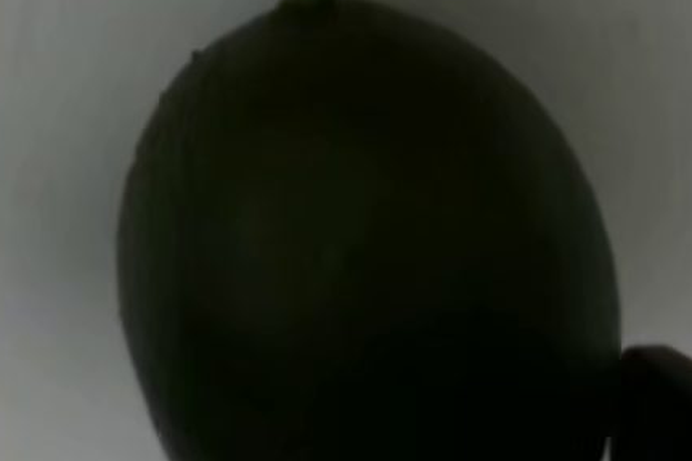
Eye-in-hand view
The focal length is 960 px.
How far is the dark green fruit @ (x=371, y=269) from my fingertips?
Something like 3.1 centimetres.
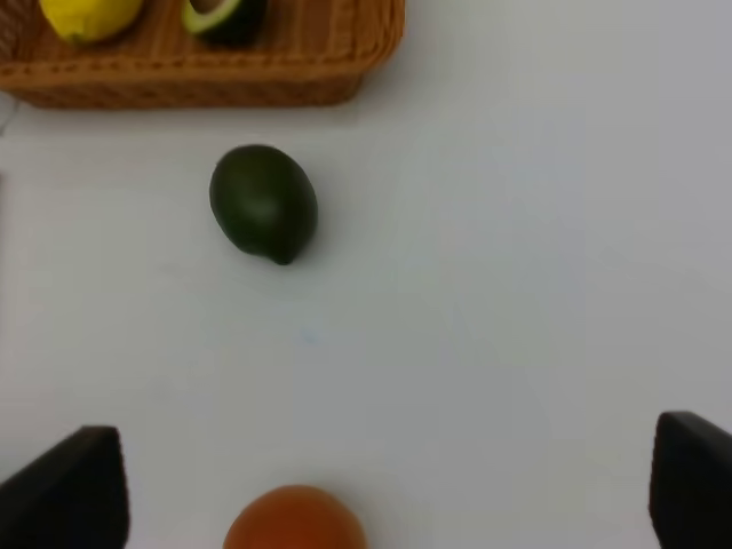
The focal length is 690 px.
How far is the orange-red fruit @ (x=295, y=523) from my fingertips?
Something like 21.1 centimetres.
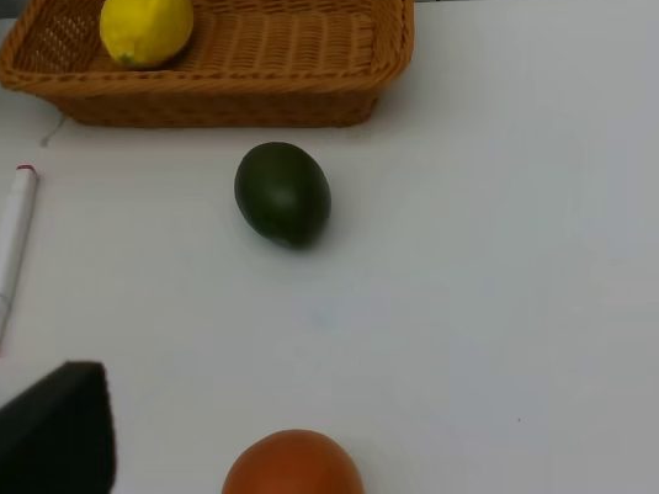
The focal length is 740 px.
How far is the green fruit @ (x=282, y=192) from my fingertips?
Something like 34.6 centimetres.
